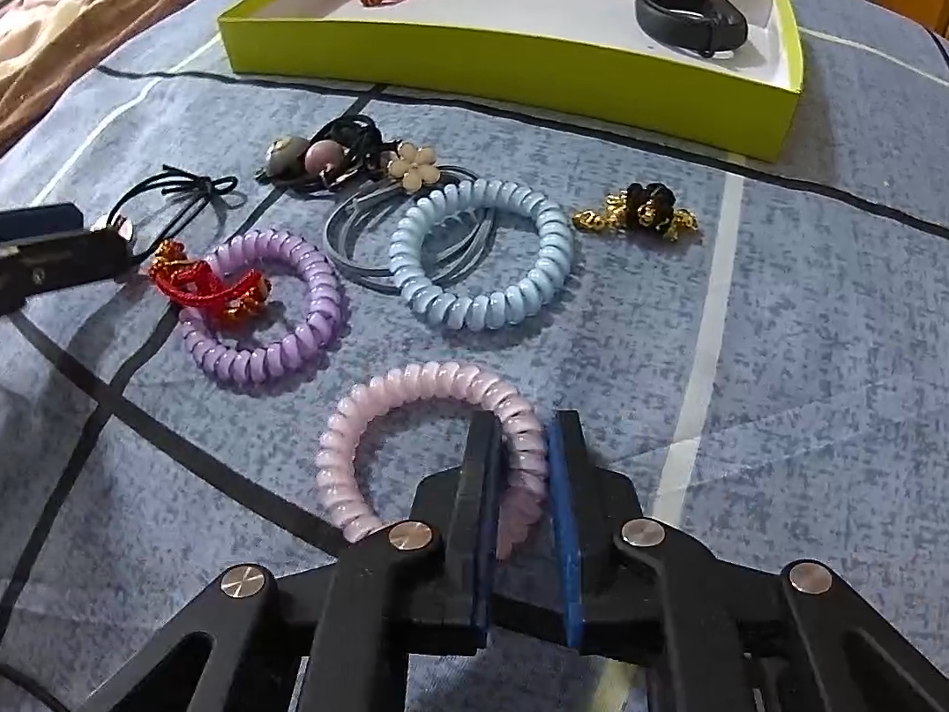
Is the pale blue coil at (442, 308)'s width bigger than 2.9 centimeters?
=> Yes.
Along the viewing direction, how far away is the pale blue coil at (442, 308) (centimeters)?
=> 14.2 centimeters.
